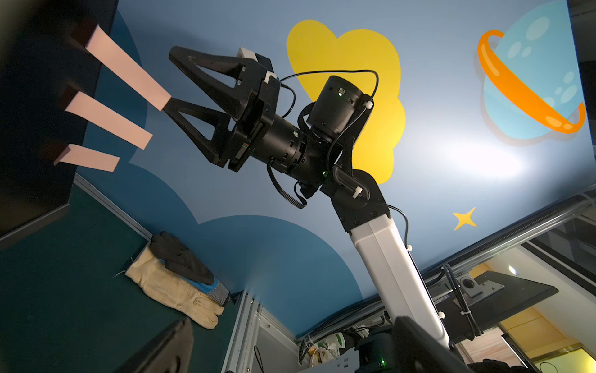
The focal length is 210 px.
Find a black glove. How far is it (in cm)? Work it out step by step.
Pixel: (166, 246)
Endpoints: (153, 235), (206, 284)
Apparent size = √((206 - 153)² + (284 - 235)²) = 72 px
Real size ≈ 17.3 cm
Depth = focal length · real size / apparent size = 210 · 17.3 / 72 = 50.5 cm
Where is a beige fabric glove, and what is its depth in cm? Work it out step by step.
Pixel: (166, 288)
Endpoints: (135, 260), (215, 326)
Apparent size = √((215 - 135)² + (326 - 260)²) = 104 px
Real size ≈ 23.8 cm
Depth = focal length · real size / apparent size = 210 · 23.8 / 104 = 48.1 cm
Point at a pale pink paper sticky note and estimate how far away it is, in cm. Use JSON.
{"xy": [79, 156], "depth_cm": 20.6}
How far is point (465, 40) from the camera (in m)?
0.392
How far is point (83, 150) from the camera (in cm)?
20.6
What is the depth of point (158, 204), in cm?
54.3
